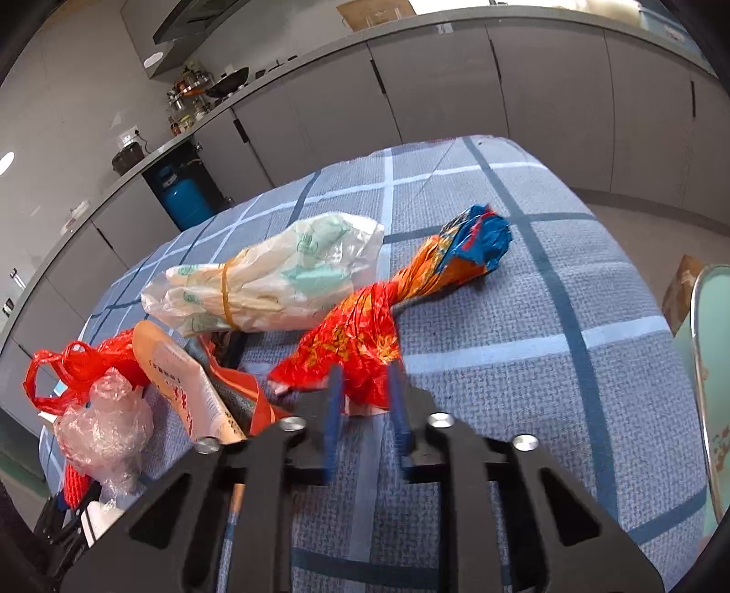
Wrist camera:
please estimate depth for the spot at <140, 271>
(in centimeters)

Approximately 44.6 cm.

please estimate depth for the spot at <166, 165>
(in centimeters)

Approximately 137.1 cm.

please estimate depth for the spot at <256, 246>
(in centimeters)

Approximately 15.9 cm.

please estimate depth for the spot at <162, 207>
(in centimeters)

Approximately 128.9 cm.

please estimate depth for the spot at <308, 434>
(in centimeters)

Approximately 7.5 cm.

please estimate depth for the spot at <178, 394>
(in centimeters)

Approximately 15.1 cm.

